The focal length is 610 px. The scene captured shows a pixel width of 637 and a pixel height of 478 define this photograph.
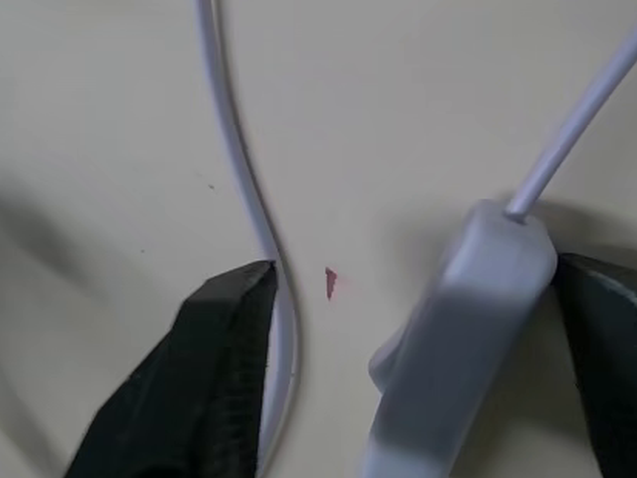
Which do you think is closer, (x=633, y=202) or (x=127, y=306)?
(x=633, y=202)

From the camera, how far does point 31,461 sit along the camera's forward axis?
0.251 m

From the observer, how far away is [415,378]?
9.3 centimetres

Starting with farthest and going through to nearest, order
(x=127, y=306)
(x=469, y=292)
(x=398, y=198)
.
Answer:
(x=127, y=306)
(x=398, y=198)
(x=469, y=292)

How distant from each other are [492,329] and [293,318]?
7.0 cm

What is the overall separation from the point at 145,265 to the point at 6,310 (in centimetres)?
10.4

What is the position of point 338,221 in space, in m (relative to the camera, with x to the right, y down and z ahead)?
(0.005, -0.004, 0.139)

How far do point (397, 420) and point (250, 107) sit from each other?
89 mm

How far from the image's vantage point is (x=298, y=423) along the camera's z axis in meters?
0.151

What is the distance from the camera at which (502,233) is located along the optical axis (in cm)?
8.6

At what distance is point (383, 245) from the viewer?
131mm

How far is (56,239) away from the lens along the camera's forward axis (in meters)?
0.226

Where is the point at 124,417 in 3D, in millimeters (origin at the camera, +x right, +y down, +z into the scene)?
(-21, 19, 68)

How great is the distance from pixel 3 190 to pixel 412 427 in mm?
218

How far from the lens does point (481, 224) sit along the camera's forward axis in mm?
88

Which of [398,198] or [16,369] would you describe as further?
[16,369]

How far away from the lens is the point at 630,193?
0.094 meters

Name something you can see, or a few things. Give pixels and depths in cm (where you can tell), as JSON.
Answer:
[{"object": "small white oblong inline switch", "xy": [448, 369], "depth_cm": 9.2}, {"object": "thin white cord", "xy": [225, 114]}]
